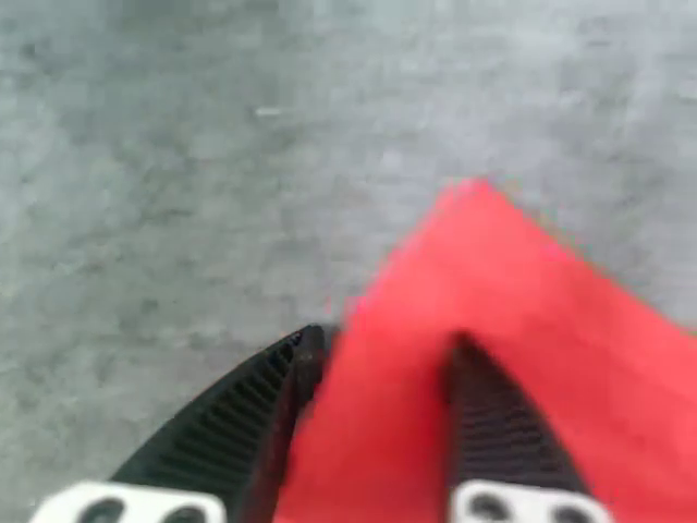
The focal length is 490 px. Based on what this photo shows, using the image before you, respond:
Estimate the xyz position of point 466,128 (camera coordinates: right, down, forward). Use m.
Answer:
(0.024, -0.030, 0.111)

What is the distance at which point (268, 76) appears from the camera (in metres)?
0.105

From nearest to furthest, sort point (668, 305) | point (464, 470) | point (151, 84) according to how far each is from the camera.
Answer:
1. point (464, 470)
2. point (151, 84)
3. point (668, 305)

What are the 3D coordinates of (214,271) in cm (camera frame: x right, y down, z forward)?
(-3.4, 0.2, 11.5)

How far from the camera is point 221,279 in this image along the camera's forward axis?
0.116m

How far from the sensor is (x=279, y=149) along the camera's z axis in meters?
0.109

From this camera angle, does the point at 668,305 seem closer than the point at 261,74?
No

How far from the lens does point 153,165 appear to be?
0.108 m

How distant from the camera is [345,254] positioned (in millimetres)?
116

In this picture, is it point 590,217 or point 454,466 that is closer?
point 454,466

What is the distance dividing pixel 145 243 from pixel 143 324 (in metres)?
0.020

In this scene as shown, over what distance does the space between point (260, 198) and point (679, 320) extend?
110mm

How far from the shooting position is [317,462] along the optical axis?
0.390 ft

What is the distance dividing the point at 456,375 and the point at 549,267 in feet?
0.115

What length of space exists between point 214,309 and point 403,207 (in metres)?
0.051

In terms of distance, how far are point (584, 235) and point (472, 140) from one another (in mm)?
37

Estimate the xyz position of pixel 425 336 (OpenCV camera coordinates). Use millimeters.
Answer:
(16, 18, 118)

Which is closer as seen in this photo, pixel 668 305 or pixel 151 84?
pixel 151 84

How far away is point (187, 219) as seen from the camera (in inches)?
4.39

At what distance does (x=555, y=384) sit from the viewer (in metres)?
0.120

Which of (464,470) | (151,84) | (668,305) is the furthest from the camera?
(668,305)

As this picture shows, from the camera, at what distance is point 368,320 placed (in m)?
0.118

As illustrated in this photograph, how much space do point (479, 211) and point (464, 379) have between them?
0.128 feet
